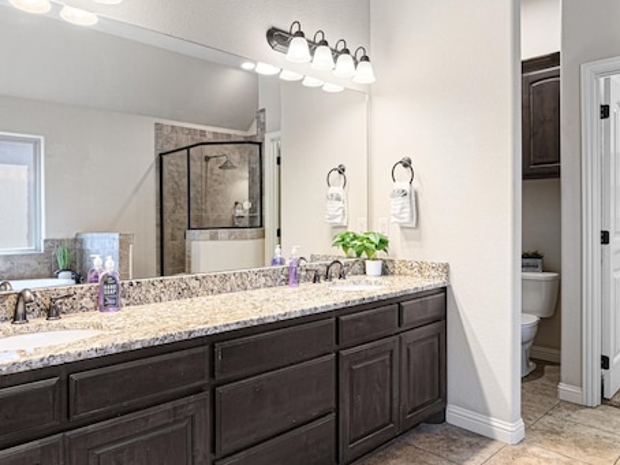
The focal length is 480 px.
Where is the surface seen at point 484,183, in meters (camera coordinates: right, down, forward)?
(0.93, -0.26, 2.57)

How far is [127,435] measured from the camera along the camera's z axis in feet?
4.69

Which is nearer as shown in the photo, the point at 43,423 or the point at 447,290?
the point at 43,423

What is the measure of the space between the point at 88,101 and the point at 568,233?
280cm

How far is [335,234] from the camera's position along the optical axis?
3014 mm

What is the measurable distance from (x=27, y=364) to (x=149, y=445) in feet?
1.48

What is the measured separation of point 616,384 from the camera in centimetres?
314

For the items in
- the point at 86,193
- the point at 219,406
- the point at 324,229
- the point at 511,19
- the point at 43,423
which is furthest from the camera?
the point at 324,229

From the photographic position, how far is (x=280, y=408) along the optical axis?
184 cm

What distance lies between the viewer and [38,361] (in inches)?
49.4

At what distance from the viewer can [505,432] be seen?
2532mm

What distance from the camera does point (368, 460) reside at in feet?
7.71

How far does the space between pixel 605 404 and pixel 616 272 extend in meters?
0.82

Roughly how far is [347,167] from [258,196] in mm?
733

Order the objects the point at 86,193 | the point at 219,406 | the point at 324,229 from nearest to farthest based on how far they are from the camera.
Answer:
the point at 219,406, the point at 86,193, the point at 324,229

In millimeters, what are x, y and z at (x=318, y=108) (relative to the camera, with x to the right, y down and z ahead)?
(54, -740, 2898)

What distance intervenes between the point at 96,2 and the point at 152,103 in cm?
43

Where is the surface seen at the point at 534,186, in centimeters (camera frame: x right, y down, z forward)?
(187, -38, 400)

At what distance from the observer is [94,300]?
189 centimetres

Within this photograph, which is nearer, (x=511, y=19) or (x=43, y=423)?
(x=43, y=423)

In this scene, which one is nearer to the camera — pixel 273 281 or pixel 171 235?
pixel 171 235

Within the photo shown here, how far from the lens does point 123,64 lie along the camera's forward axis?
6.77ft

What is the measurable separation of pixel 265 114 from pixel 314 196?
0.59 meters
